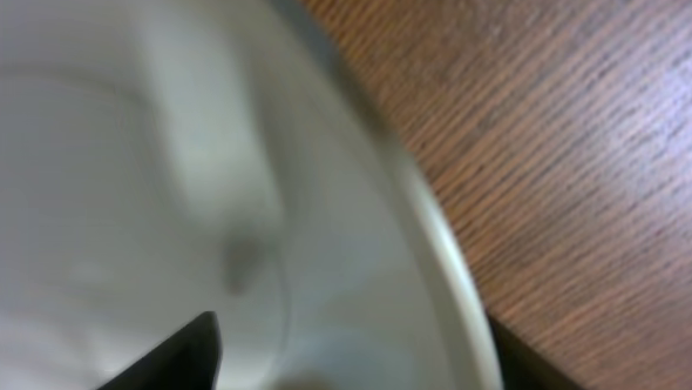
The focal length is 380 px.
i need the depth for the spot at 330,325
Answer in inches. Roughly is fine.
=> Maybe 4 inches.
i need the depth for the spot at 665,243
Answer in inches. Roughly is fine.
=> Maybe 3 inches.
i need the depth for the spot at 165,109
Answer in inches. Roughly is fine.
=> Maybe 3 inches.
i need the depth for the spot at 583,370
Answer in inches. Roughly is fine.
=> Maybe 4 inches.
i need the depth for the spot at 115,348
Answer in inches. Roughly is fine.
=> Maybe 4 inches.
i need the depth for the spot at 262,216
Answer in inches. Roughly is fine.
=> Maybe 3 inches.
